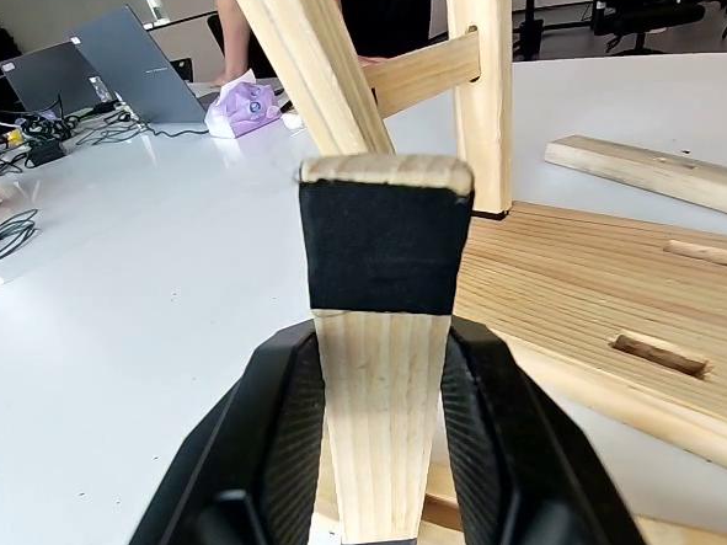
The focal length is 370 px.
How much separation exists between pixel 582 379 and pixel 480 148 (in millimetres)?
167

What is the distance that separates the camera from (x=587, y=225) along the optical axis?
0.817 ft

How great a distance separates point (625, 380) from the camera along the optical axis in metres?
0.156

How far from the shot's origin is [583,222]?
0.253m

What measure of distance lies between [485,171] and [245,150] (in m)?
0.499

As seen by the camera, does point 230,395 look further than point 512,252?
No

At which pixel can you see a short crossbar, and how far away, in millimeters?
(383, 252), 69 millimeters

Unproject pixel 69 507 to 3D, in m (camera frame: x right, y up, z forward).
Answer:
(-0.153, -0.122, 0.188)

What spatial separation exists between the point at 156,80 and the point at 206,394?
2.873 feet

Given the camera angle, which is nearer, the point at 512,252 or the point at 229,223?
the point at 512,252

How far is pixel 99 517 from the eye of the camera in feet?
0.593

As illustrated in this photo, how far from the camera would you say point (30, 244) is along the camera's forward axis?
50.6 cm

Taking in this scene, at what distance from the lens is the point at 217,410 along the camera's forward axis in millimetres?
63

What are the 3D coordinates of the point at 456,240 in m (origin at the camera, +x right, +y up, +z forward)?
(0.017, 0.006, 0.068)

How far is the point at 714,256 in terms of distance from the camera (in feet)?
0.681

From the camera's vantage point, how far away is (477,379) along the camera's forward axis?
0.067m

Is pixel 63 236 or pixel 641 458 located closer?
pixel 641 458

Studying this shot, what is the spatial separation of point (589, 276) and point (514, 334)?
6.3cm
